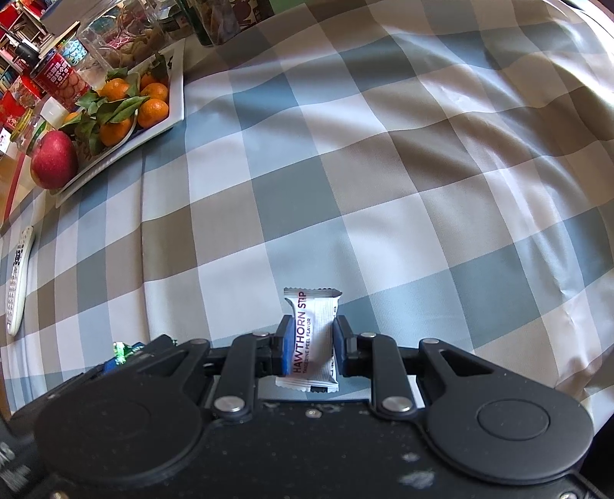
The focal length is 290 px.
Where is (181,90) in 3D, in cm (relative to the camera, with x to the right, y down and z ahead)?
(-15.9, -19.4, 27.4)

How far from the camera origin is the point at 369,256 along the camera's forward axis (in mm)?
206

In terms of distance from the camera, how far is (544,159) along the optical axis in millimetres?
195

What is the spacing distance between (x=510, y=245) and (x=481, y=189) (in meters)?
0.05

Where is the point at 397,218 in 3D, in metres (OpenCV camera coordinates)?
(0.062, -0.026, 0.210)

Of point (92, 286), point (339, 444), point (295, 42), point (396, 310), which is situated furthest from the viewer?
point (295, 42)

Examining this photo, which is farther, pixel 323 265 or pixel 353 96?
pixel 353 96

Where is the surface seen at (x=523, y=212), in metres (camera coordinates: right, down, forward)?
(0.174, -0.034, 0.192)

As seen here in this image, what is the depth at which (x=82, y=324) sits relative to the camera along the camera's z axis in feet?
0.78

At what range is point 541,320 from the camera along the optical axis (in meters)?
0.16

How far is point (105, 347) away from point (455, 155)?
1.246 ft

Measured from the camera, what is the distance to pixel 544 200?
190 millimetres

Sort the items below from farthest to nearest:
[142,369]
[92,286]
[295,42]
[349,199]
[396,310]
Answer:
[295,42] > [92,286] > [349,199] > [396,310] > [142,369]

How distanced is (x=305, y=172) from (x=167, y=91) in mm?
226

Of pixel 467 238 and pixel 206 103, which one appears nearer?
pixel 467 238

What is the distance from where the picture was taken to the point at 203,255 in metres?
0.23

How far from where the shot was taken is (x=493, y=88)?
0.22 m

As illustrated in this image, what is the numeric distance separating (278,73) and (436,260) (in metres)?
0.26

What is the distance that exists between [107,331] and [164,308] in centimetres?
8.8

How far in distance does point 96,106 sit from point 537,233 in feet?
1.54

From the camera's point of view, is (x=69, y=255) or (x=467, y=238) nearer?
(x=467, y=238)

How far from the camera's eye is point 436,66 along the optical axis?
0.23 meters

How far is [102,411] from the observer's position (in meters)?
0.04
